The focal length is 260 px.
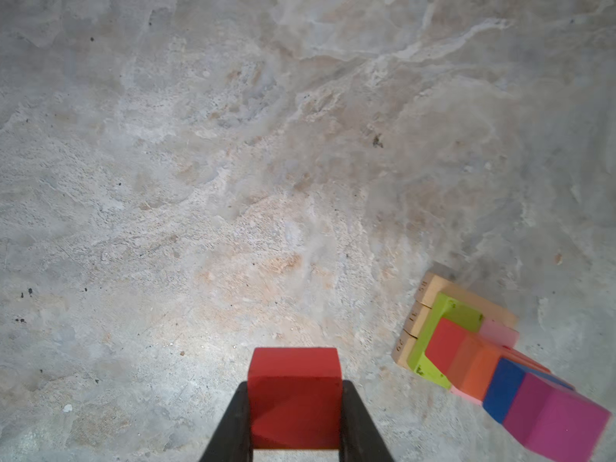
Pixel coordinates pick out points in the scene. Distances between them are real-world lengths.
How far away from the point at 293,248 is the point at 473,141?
0.169 meters

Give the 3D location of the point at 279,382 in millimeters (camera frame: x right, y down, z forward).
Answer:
(-9, 45, 78)

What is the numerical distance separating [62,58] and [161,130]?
96 millimetres

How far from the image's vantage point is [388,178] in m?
0.221

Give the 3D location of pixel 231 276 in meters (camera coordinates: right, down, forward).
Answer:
(-0.066, 0.037, 0.218)

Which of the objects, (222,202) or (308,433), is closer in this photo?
(308,433)

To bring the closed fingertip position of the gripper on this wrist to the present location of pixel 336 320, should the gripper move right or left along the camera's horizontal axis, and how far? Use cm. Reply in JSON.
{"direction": "right", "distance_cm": 2.9}

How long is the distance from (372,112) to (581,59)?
165mm

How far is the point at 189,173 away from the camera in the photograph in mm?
217

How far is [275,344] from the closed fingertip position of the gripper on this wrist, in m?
0.136

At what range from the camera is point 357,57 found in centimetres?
22.0

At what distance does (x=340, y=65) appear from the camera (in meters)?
0.220

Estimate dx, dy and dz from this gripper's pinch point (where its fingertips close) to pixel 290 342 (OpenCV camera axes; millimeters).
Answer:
(-10, 35, 129)

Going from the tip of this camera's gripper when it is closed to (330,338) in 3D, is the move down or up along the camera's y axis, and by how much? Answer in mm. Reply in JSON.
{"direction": "down", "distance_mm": 32}

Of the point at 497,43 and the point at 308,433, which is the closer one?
the point at 308,433

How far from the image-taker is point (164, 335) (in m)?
0.217

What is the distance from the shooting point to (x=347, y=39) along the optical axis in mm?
220

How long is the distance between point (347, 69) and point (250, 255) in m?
0.163

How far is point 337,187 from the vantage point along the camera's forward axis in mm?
220

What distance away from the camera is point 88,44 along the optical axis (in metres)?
0.214

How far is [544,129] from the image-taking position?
224 millimetres

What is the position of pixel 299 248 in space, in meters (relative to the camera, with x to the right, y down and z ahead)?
(-0.008, 0.015, 0.220)

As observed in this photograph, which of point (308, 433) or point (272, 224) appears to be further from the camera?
point (272, 224)

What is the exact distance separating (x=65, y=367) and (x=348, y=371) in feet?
0.831

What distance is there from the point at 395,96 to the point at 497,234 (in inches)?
5.36
